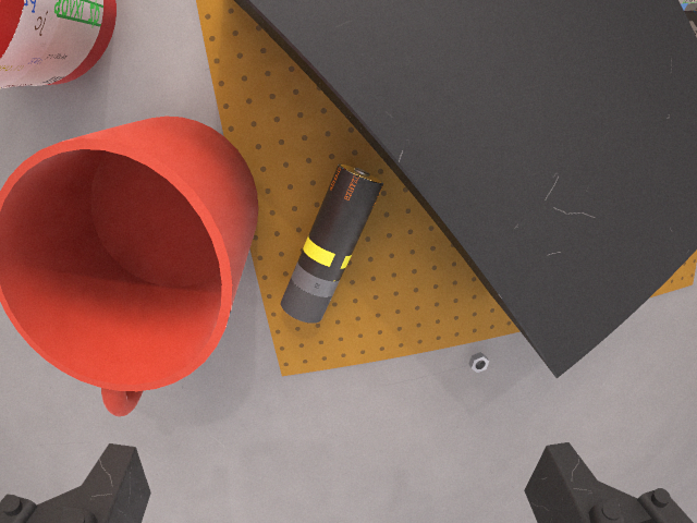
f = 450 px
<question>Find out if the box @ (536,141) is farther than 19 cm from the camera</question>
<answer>no</answer>
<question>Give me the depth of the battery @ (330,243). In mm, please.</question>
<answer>189 mm</answer>
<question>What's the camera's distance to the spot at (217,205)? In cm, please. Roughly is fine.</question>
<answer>13 cm</answer>
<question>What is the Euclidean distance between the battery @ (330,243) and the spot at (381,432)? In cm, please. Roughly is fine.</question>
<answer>14 cm</answer>
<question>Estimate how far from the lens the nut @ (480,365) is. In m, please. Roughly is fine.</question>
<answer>0.25 m</answer>
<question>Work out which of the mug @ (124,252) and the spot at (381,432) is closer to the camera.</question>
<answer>the mug @ (124,252)</answer>
